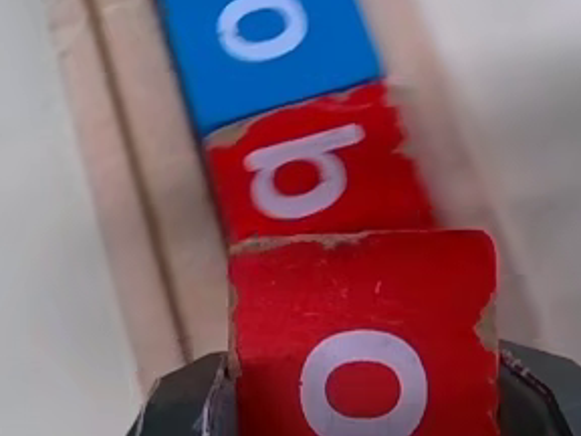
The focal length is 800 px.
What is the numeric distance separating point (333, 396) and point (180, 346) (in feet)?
0.125

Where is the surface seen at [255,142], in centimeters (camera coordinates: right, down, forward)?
(-0.5, -1.1, 12.5)

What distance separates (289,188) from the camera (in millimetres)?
121

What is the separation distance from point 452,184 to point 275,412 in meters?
0.051

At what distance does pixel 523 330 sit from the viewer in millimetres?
114

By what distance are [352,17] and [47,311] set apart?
0.068 metres

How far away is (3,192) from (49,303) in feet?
0.072

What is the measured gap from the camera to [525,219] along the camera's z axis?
4.77 inches

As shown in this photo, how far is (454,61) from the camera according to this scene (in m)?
0.132

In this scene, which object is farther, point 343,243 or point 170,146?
point 170,146

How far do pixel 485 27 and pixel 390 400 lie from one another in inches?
2.87

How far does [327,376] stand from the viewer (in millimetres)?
88

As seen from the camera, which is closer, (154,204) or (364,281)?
(364,281)

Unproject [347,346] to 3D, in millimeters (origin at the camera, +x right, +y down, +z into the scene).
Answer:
(6, 14, 88)

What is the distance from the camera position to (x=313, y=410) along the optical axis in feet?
0.286

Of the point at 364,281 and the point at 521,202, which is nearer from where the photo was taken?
the point at 364,281

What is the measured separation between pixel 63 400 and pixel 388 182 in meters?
0.060

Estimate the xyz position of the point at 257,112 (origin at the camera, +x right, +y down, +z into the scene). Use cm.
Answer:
(-0.5, -1.6, 12.7)

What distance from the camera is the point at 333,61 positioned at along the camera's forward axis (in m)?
0.129

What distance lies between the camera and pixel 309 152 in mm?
124

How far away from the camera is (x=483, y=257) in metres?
0.090
